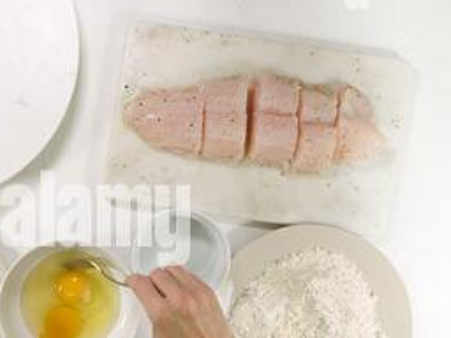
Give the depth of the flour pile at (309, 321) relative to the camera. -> 104.1 cm.
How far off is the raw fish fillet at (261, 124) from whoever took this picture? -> 106.0 cm.
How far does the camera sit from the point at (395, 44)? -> 109.2 cm.
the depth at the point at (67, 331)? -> 104.0 cm.
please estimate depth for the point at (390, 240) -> 109.2 cm.
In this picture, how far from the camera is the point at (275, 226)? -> 108.1 cm.
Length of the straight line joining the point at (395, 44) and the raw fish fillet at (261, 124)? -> 17.4 cm.
